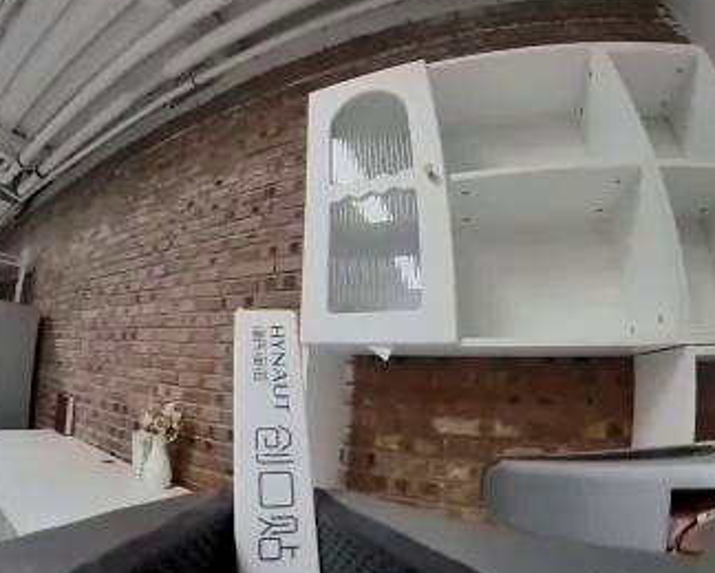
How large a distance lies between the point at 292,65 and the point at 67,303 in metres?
1.878

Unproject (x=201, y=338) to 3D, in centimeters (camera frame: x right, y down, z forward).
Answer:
(-58.5, 19.4, 115.3)

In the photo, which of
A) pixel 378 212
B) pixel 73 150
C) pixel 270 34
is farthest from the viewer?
pixel 73 150

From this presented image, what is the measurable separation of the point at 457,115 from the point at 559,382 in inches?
28.95

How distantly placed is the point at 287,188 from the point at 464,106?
0.644m

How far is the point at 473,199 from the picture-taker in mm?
741

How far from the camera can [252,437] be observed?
0.296ft

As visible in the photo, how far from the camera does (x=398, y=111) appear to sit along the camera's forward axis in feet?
2.428

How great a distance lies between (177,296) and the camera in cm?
124.3

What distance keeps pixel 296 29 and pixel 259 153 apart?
0.540m

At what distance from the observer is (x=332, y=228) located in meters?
0.719

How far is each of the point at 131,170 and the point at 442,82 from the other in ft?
5.668

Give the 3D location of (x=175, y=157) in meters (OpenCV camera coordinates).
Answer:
(-0.890, -0.688, 1.479)

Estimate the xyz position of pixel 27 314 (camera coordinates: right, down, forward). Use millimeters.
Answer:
(-2103, 130, 1474)

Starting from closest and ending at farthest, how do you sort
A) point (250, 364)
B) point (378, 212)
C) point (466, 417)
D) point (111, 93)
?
point (250, 364), point (378, 212), point (466, 417), point (111, 93)

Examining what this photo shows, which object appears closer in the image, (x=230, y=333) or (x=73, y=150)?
(x=230, y=333)

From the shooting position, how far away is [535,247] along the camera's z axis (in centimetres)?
82.4

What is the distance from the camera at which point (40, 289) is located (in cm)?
173.3

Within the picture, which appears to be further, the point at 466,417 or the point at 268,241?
the point at 268,241

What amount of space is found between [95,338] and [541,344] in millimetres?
1870

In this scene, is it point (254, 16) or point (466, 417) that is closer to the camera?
point (466, 417)

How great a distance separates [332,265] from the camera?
698mm

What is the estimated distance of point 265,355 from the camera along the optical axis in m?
0.104
